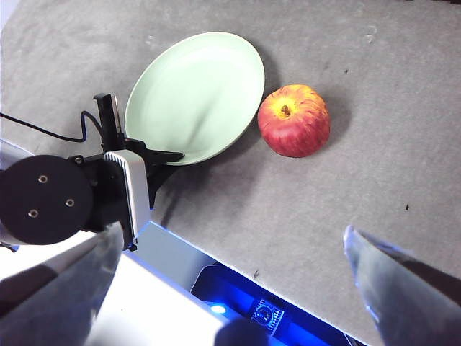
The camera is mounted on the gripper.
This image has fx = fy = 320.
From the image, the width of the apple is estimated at 6.8 centimetres.
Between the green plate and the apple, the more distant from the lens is the green plate.
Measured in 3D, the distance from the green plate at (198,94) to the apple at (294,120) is 18.8 centimetres.
